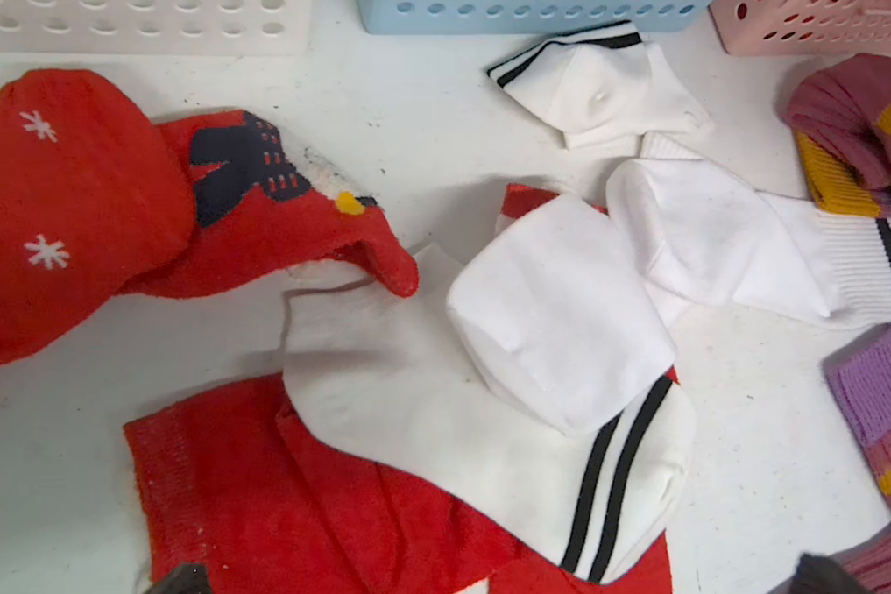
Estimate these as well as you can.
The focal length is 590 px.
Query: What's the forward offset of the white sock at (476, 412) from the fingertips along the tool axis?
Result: 11.5 cm forward.
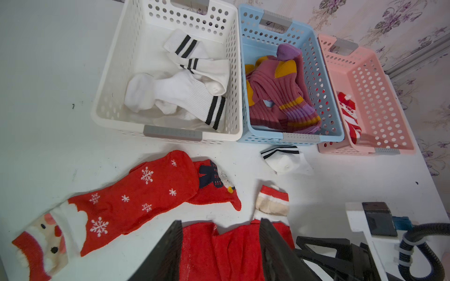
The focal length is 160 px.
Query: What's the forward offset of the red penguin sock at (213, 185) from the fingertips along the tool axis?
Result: 14.2 cm forward.
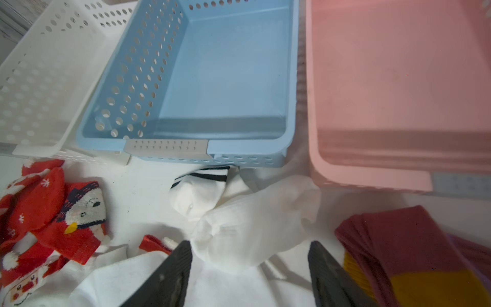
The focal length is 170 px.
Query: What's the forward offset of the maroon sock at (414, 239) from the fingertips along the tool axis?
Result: 2.0 cm forward.
